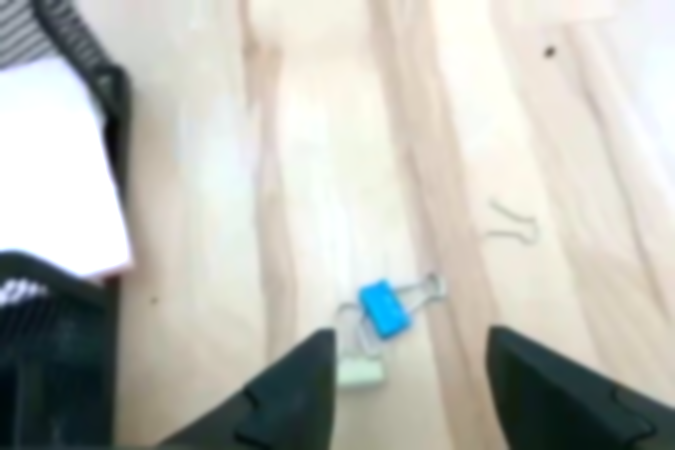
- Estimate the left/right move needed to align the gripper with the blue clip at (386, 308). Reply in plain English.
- Should be 0.4 cm left.
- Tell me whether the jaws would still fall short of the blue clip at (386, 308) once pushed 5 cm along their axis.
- No.
